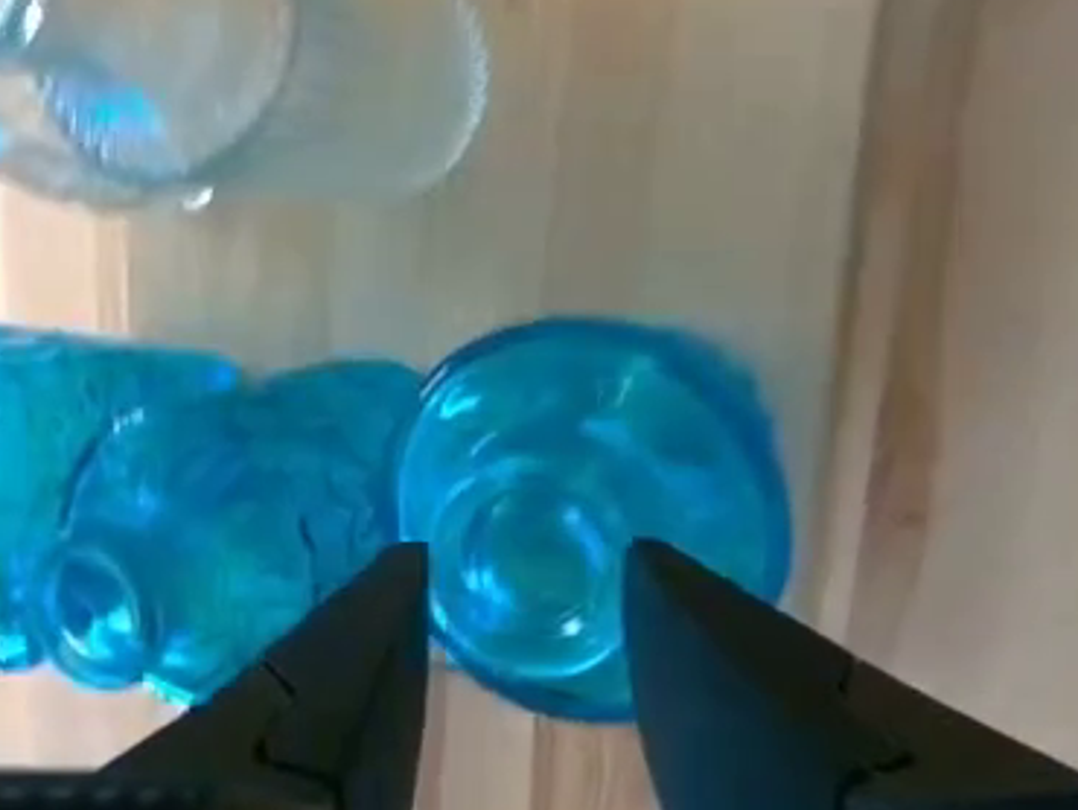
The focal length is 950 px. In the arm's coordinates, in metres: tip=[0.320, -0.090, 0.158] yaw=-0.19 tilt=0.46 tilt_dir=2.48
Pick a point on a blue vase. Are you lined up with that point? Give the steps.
Blue vase: at (587, 508)
Spot straight below the gripper: (623, 513)
Offset right in the image ≈ -0.004 m
Offset up in the image ≈ 0.001 m
Image right, in the arm's axes = (cos(yaw), sin(yaw)) = (cos(-0.19), sin(-0.19)) = (0.982, -0.189)
Image up, in the arm's axes = (-sin(yaw), cos(yaw)) = (0.189, 0.982)
Move = offset right × image right + offset up × image up = -0.004 × (0.982, -0.189) + 0.001 × (0.189, 0.982) = (-0.004, 0.002) m
Goal = tip + move = (0.320, -0.090) + (-0.004, 0.002) = (0.316, -0.088) m
Length of the move = √((-0.004)² + 0.002²) = 0.004 m
Lined up (within 0.02 m)? 0.004 < 0.02, so yes
